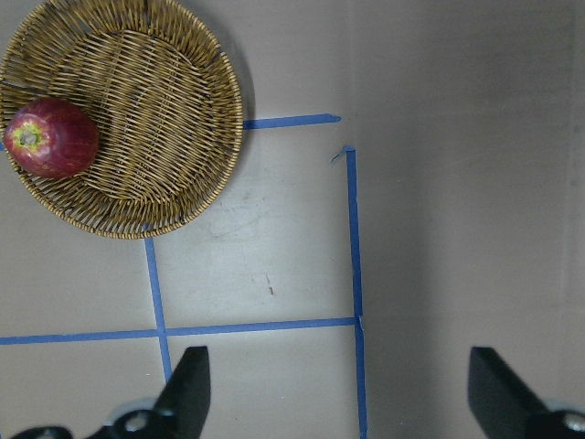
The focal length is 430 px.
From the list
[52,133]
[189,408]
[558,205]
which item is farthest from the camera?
[558,205]

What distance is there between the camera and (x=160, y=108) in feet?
1.46

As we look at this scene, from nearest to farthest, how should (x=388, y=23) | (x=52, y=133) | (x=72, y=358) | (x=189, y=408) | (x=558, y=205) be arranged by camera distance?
(x=189, y=408) < (x=52, y=133) < (x=388, y=23) < (x=558, y=205) < (x=72, y=358)

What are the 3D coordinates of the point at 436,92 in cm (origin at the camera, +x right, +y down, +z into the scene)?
(14.2, -13.2, 44.6)

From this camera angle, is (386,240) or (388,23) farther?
(386,240)

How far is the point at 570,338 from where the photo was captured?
20.30 inches

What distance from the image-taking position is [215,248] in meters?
0.48

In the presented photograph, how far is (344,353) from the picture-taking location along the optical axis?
503 mm

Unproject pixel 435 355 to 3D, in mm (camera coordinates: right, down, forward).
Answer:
(160, 161, 506)

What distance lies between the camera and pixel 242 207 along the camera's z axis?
471 mm

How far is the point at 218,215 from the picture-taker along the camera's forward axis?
47.3 cm

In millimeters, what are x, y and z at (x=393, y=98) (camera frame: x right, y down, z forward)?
(97, -127, 447)

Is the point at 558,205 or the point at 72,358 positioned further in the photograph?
the point at 72,358

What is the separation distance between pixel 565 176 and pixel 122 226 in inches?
18.87

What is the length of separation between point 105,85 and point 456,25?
0.36 metres

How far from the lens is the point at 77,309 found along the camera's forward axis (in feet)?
1.63

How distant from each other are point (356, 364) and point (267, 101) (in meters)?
0.32

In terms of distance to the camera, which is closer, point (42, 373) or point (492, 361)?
point (492, 361)

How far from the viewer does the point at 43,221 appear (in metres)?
0.48

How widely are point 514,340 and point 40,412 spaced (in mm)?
589

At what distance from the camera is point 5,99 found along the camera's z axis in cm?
42.0

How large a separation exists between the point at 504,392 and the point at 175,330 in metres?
0.44

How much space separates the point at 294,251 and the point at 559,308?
32.3 cm
